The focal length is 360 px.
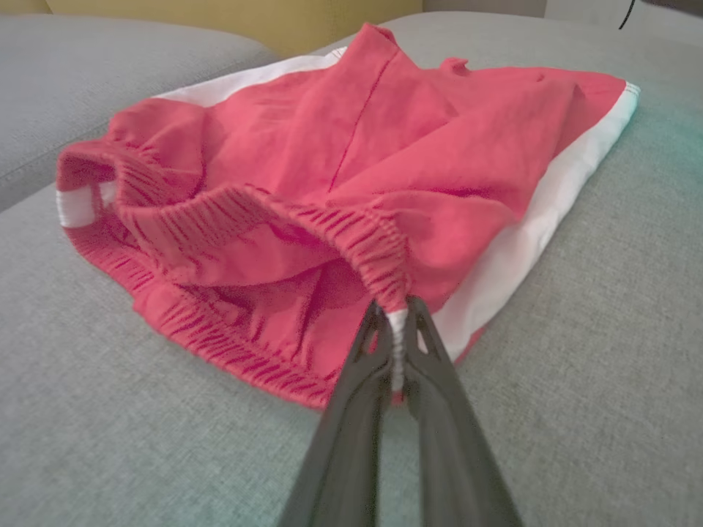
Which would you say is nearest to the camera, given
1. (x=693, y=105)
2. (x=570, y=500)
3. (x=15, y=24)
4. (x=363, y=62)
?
(x=570, y=500)

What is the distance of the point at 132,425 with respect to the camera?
12.7cm

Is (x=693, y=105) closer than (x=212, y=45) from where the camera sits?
Yes

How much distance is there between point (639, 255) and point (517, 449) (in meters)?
0.12

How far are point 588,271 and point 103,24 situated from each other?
0.98 metres

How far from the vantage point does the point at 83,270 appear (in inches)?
7.38

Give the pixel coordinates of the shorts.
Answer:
(366, 169)

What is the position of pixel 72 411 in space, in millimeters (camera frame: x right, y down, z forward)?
(-99, 53, 134)

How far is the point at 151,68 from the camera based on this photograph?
1.710 ft

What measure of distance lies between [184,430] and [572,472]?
0.13 metres

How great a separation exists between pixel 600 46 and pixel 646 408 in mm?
400

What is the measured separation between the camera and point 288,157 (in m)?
0.18

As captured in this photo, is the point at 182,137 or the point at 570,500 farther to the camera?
the point at 182,137

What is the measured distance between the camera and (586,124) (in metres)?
0.21

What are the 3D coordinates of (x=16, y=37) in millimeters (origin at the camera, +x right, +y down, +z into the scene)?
(-655, -443, 753)

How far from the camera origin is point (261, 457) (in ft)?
0.37

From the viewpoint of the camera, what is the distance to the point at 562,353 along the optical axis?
12.5 centimetres

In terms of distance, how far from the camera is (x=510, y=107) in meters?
0.17
